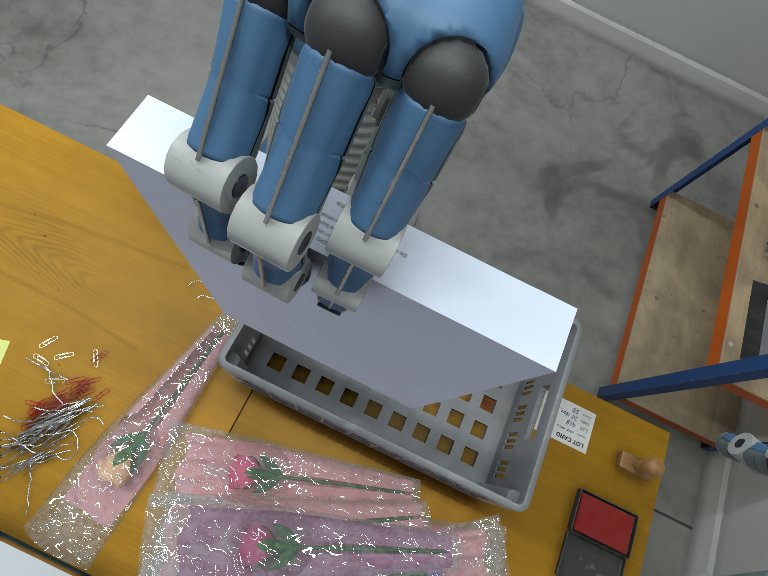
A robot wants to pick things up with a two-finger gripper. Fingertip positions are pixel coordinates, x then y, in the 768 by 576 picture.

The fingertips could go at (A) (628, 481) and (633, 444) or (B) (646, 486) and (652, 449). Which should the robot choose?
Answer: B

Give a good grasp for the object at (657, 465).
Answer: [[639, 443], [648, 489]]

